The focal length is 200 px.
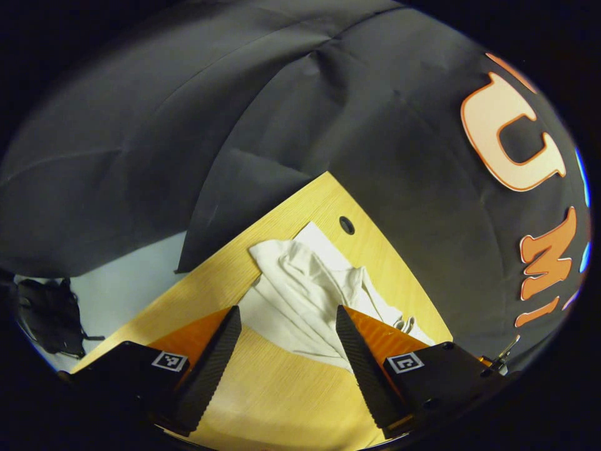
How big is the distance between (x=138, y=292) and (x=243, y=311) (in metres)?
0.828

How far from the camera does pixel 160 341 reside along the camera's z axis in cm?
7.3

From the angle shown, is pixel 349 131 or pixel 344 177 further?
pixel 344 177

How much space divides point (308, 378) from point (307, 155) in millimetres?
574

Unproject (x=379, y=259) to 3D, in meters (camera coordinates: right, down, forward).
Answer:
(0.222, 0.107, 0.526)

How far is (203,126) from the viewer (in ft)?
1.166

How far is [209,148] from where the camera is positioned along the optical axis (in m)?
0.430

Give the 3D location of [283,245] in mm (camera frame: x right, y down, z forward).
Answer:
(-24, 34, 290)

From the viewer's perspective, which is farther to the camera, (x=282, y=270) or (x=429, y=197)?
(x=429, y=197)

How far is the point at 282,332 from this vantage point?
0.237 meters

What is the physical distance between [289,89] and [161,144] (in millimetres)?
318

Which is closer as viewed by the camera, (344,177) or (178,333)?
(178,333)

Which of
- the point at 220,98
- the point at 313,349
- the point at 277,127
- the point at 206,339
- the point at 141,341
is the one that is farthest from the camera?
the point at 277,127

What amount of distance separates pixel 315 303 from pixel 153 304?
226mm

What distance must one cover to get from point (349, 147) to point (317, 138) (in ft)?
0.308

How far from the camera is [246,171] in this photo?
20.21 inches

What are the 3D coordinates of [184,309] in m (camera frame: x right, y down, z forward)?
(-0.129, 0.107, 0.178)

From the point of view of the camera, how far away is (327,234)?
0.431m

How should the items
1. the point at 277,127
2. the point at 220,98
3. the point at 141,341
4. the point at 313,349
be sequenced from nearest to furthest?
the point at 141,341 → the point at 313,349 → the point at 220,98 → the point at 277,127

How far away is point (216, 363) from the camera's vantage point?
0.249 ft

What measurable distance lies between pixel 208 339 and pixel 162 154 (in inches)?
17.88

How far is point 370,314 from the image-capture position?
1.227ft

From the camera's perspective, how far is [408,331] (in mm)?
426
